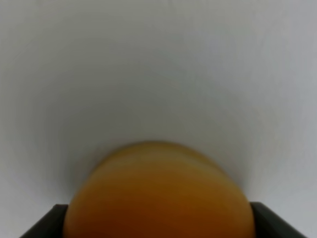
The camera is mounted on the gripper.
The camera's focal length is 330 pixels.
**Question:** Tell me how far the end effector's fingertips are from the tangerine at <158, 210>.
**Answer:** 40 mm.

